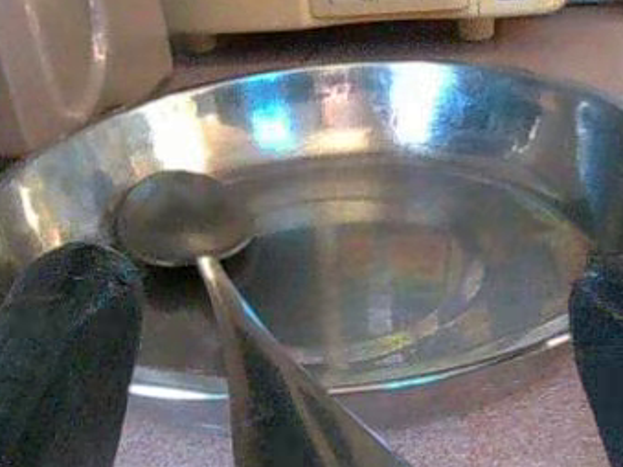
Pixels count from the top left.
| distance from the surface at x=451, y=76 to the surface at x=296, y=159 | 0.059 metres |
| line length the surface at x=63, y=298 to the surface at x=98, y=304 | 0.004 metres |
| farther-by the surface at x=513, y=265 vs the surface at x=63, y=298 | 0.117 metres |
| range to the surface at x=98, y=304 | 0.086 metres |
